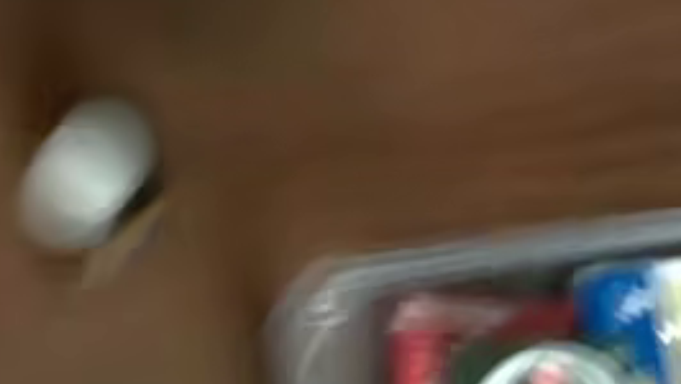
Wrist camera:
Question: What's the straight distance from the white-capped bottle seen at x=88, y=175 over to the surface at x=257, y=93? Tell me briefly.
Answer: Looks like 14.3 cm.

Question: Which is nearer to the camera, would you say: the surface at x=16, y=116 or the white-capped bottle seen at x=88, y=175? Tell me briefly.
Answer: the white-capped bottle seen at x=88, y=175

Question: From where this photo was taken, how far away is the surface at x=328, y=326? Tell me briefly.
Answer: It's roughly 36.0 cm from the lens.

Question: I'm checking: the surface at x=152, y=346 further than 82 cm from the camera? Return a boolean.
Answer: false

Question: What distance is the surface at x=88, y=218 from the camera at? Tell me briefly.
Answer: Its depth is about 24.5 cm.

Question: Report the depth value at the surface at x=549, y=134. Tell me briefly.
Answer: About 39.7 cm from the camera.

